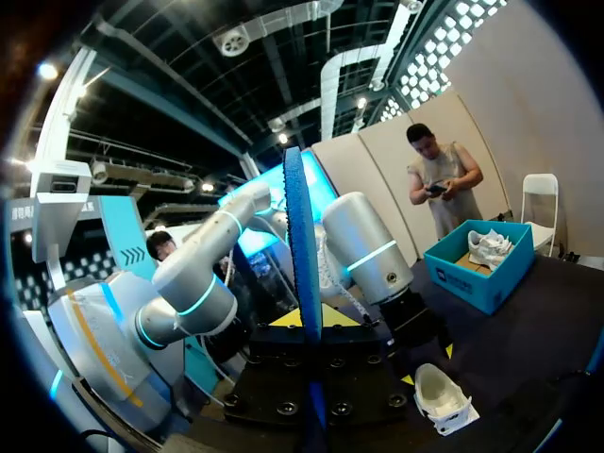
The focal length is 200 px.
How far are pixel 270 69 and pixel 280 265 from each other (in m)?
3.984

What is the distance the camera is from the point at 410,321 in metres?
0.261

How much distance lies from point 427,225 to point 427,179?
4.028ft

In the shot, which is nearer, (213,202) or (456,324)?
(456,324)

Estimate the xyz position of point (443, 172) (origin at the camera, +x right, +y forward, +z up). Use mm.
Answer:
(857, 1096, 404)

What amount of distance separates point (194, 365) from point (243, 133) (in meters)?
5.511

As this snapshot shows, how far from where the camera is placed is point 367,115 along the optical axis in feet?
18.257

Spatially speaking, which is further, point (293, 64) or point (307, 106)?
point (307, 106)

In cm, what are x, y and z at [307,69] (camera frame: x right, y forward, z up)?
(-19.4, 343.8, 374.7)

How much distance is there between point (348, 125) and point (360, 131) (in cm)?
459.3

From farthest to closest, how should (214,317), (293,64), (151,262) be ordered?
(293,64) > (151,262) > (214,317)

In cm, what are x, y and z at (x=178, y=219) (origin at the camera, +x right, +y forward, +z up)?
(-415.5, 500.3, 38.9)

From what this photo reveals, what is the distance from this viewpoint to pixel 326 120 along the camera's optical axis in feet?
16.663

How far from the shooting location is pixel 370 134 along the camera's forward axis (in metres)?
2.124

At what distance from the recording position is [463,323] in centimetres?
42.3

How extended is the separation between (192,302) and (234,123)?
535.0 centimetres

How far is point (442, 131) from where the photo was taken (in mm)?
1909

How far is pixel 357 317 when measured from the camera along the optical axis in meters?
0.816

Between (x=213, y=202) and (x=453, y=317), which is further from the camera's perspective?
(x=213, y=202)

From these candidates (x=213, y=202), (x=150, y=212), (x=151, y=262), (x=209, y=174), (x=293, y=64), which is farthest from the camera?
(x=213, y=202)

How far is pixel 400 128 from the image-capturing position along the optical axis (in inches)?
83.34

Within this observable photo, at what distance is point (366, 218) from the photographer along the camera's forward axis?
12.18 inches

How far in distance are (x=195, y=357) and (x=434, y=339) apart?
2.592m
